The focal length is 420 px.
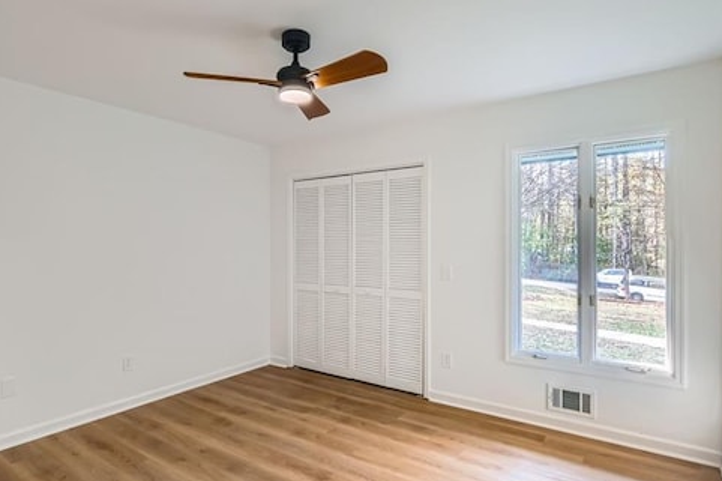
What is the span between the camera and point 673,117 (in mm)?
2843

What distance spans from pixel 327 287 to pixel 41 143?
2.75m

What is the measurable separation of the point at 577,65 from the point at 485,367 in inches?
88.7

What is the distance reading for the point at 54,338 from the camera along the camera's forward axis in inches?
116

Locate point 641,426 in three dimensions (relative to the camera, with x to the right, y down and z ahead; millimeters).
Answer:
(1839, 1226, 2929)

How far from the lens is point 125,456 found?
2614 mm

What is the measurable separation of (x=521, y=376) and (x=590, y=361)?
0.49 m

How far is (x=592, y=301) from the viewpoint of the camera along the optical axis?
3.11 m

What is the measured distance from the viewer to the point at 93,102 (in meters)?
3.18

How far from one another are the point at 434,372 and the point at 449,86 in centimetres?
232

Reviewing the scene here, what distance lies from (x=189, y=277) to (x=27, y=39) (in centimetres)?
225

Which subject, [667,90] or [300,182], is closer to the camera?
[667,90]

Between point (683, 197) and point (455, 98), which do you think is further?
point (455, 98)

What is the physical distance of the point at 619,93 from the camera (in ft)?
9.85

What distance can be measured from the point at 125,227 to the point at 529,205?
10.7 ft

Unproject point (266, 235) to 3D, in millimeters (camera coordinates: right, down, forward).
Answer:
(-1096, -59, 4788)

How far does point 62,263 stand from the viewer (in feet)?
9.82

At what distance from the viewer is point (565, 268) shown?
3.22 meters

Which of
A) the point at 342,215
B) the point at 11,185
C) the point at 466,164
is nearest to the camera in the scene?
the point at 11,185

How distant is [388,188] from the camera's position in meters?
4.02

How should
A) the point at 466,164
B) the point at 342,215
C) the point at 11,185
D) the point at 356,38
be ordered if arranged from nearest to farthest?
the point at 356,38 → the point at 11,185 → the point at 466,164 → the point at 342,215

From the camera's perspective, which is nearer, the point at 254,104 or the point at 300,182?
the point at 254,104

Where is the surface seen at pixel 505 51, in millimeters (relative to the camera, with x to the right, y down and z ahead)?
(825, -1091, 2545)
